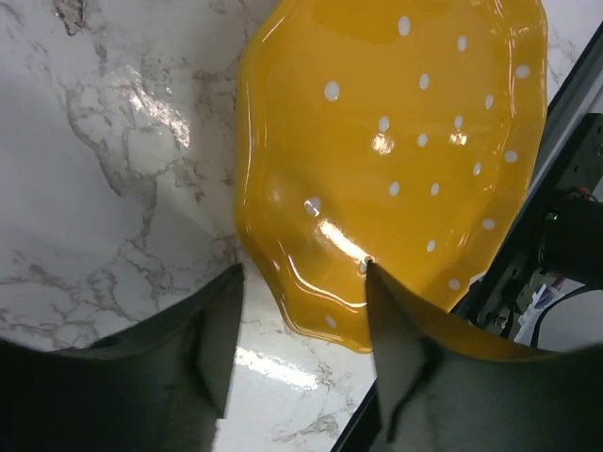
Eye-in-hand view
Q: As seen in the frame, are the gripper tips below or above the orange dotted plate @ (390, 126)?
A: below
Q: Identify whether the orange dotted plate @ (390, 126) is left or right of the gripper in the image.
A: right
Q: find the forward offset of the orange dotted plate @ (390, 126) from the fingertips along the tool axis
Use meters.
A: roughly 0.060 meters
